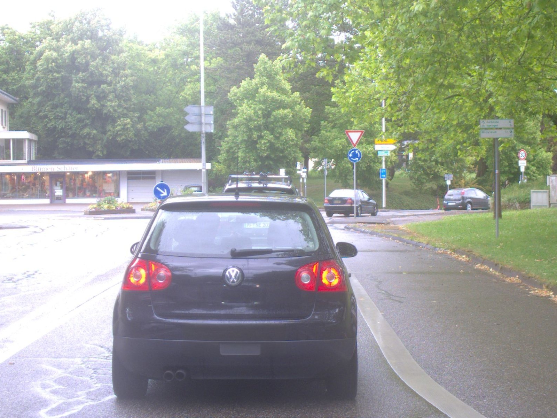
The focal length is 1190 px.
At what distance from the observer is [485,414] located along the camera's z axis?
8.26 metres

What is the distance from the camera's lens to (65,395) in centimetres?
880

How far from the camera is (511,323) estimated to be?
1413 centimetres

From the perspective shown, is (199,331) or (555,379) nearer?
(199,331)

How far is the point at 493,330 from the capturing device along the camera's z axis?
13.5 meters

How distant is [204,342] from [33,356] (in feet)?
12.0

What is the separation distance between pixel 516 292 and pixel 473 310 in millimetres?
2868

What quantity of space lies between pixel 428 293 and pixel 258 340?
10507 mm

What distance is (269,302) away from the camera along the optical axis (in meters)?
7.78

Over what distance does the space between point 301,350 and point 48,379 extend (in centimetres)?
277

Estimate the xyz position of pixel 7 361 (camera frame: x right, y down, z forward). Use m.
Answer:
(-2.41, 1.34, 10.54)

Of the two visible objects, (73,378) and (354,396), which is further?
(73,378)

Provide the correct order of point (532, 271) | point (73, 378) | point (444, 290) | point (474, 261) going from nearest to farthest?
point (73, 378), point (444, 290), point (532, 271), point (474, 261)

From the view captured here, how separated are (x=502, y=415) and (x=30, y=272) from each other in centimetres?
1468

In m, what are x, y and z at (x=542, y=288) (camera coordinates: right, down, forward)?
(4.23, 1.27, 19.23)

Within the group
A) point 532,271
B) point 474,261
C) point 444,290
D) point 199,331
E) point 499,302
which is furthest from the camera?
point 474,261

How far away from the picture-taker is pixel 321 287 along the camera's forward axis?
785 cm

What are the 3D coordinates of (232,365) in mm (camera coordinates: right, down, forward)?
(-294, 996, 7645)

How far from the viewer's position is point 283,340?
7724 mm

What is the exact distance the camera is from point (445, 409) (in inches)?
335

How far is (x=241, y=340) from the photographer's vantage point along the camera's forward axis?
25.4ft

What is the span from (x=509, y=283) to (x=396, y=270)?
2.70 meters

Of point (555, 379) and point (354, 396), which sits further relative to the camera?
point (555, 379)
